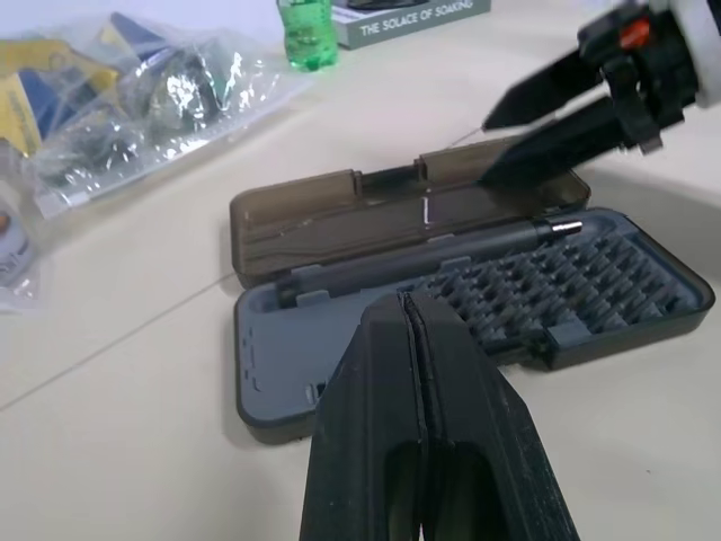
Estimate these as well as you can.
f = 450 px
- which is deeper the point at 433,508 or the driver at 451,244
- Farther: the driver at 451,244
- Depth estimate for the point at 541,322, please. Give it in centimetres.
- That's 18.7 cm.
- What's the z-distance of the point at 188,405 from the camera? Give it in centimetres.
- I'd estimate 19.3 cm.
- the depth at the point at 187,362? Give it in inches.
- 8.3 in.
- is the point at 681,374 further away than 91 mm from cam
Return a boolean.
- true
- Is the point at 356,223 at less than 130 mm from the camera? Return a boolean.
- false
